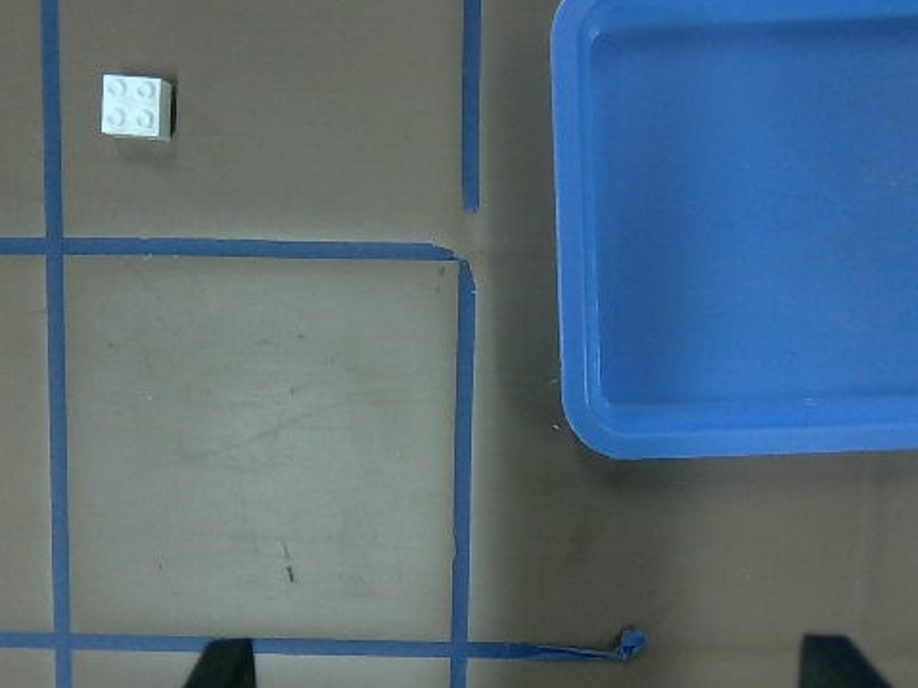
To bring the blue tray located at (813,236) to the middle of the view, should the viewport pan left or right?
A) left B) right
B)
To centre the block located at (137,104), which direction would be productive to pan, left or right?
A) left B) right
A)
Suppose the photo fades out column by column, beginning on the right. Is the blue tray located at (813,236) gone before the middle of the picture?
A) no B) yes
B)
